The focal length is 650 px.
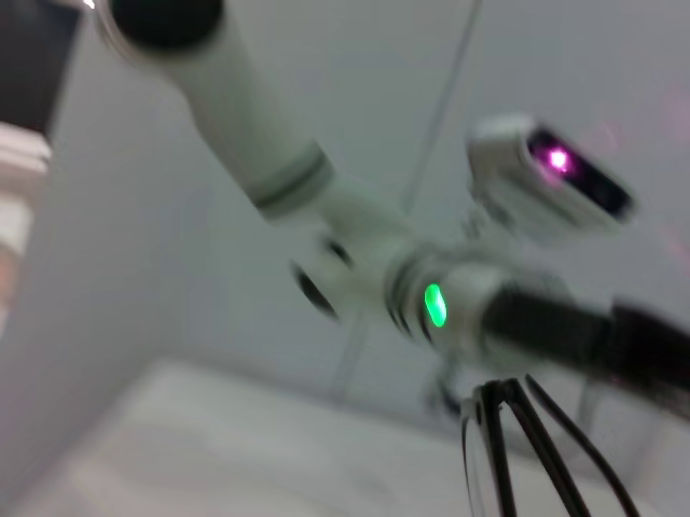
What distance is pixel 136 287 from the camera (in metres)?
0.695

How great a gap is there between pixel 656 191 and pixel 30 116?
3977mm

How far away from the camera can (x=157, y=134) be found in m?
0.672

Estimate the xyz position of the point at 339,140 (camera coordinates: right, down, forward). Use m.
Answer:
(-0.014, -0.126, 0.683)

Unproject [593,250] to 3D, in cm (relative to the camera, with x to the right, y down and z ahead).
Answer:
(26.3, -1.1, 71.7)

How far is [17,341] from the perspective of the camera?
27.38 inches

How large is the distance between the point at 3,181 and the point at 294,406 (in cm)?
334.5

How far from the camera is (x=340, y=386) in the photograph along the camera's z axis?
72.9cm

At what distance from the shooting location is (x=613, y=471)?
2.499 ft

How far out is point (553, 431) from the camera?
75.0cm

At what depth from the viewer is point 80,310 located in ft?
2.280

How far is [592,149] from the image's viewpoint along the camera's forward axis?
0.699m

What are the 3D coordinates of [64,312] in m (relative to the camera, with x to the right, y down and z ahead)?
(-0.304, 0.055, 0.694)

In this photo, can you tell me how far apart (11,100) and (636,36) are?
4.000 metres

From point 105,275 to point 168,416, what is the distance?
18.7 centimetres

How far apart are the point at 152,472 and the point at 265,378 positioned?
23.8 cm

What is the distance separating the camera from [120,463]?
0.488 m

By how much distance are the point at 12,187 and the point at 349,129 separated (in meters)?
3.353
